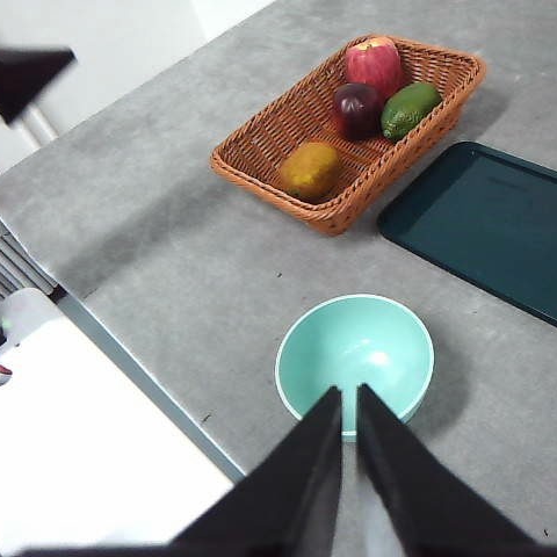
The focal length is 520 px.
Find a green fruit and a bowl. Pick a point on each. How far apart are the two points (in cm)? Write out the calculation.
Green fruit: at (416, 99), depth ≈ 57.1 cm
Bowl: at (354, 339), depth ≈ 44.1 cm
Difference across the image ≈ 25.6 cm
Depth difference = 57.1 - 44.1 = 13.0 cm
Straight-line distance = √(difference across the image² + depth difference²) = √(25.6² + 13.0²) = 28.7 cm
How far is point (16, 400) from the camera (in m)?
0.484
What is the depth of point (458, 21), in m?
0.772
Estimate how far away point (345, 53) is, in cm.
65.1
